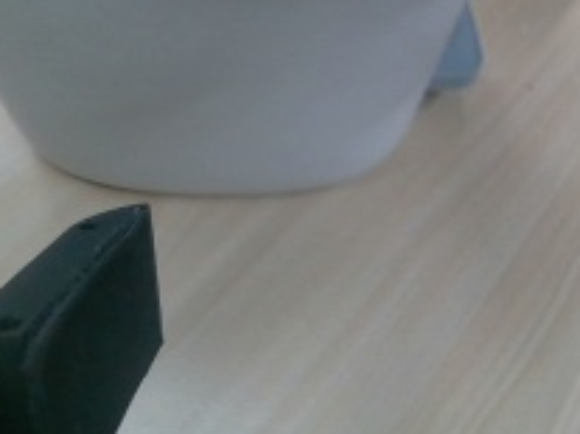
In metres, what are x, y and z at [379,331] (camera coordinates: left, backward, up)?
(-0.036, -0.245, -0.046)

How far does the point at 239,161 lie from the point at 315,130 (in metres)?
0.034

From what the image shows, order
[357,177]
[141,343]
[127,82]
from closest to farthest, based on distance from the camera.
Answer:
[141,343]
[127,82]
[357,177]

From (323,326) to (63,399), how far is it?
0.180 m

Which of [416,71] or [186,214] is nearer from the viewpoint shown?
[416,71]

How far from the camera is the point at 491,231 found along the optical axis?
272mm

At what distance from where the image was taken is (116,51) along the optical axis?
194 millimetres

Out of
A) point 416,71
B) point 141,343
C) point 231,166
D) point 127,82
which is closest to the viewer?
point 141,343

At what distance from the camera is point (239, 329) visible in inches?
9.52

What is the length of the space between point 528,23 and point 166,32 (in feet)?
0.782

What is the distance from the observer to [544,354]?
0.245 metres

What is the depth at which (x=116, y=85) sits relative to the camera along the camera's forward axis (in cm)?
20.8

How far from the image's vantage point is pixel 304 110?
22.5 centimetres

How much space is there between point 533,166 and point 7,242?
239 mm

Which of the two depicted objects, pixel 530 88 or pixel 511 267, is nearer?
pixel 511 267

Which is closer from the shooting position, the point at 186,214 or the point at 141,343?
the point at 141,343

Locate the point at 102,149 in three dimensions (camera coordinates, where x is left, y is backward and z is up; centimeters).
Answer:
(7.3, -24.1, 2.6)

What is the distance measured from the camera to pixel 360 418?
0.228 meters

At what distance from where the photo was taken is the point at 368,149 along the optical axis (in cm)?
25.8

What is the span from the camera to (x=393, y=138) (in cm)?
26.5

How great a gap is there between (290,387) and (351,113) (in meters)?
0.107

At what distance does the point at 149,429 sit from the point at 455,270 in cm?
13.8

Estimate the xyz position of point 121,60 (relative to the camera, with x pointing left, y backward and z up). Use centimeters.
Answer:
(5.4, -19.7, 5.0)
